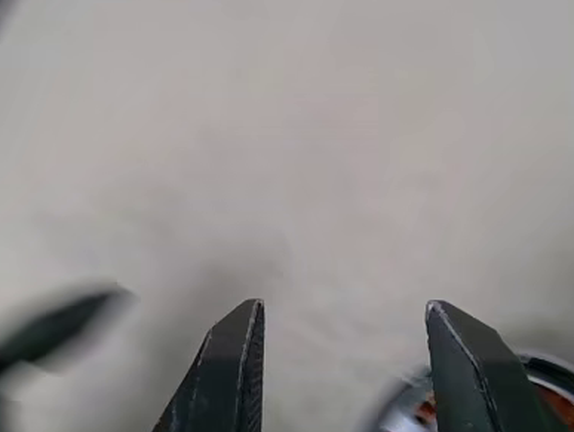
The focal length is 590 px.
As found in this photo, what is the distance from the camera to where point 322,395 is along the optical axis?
198mm

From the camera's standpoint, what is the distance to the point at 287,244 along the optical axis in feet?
0.774

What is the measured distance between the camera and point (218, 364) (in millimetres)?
77

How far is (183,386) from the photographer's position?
0.244 ft

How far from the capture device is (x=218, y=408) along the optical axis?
7.0 centimetres

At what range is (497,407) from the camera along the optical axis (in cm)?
7.1

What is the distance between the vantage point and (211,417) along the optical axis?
69 millimetres

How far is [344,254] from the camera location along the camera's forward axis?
0.220 meters
